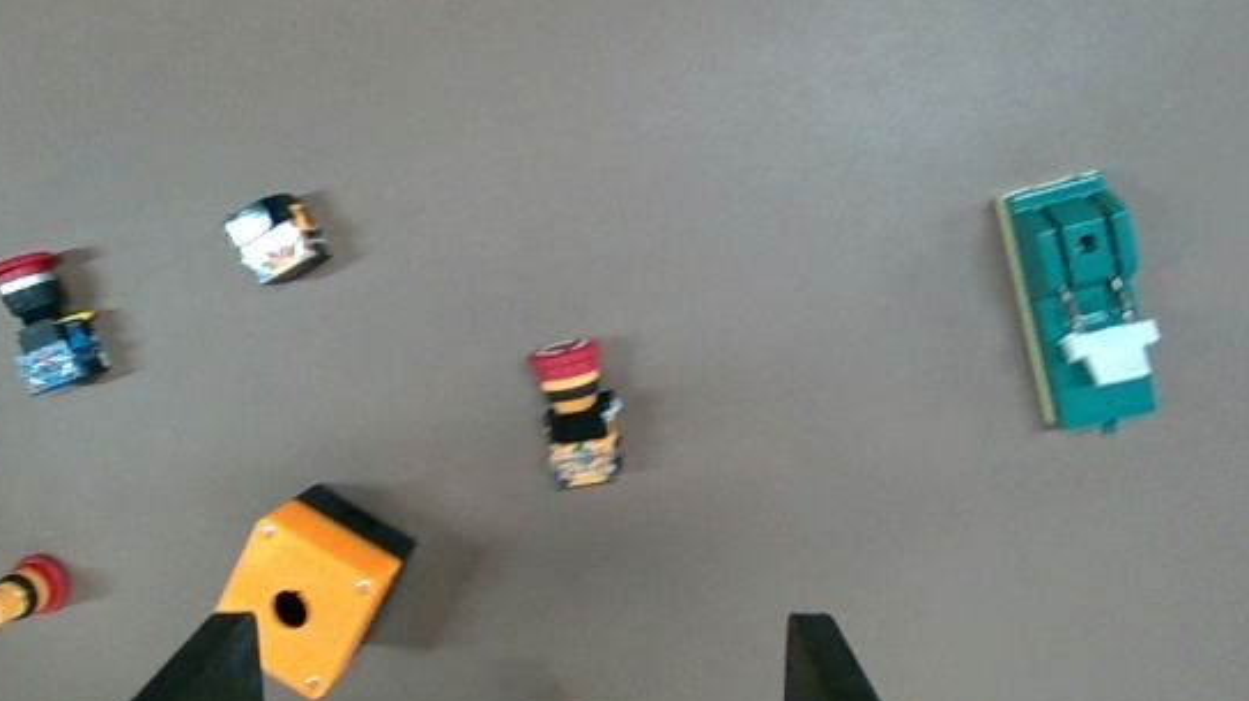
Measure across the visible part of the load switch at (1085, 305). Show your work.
Actual size ≈ 12.3 cm
Edges: (1057, 179), (1113, 428)
Size in the image = √((1113 − 1057)² + (428 − 179)²) = 255 px
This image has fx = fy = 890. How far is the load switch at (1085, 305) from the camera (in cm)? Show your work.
Distance = focal length × actual size / size in the image = 890 × 12.3 / 255 = 42.9 cm
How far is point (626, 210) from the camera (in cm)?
47.6
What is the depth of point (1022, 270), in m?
0.44
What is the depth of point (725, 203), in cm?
46.8
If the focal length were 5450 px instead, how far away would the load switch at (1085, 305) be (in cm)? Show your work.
Distance = focal length × actual size / size in the image = 5450 × 12.3 / 255 = 262.9 cm
